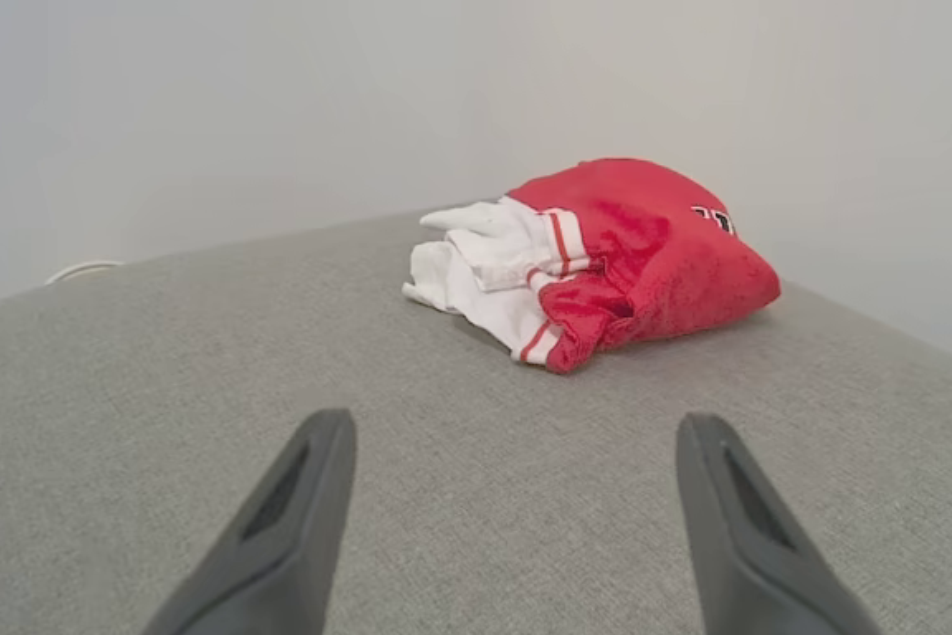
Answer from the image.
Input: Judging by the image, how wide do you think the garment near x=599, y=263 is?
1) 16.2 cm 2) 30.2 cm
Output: 1)
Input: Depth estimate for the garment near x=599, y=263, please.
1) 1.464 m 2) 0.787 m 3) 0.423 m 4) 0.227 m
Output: 3)
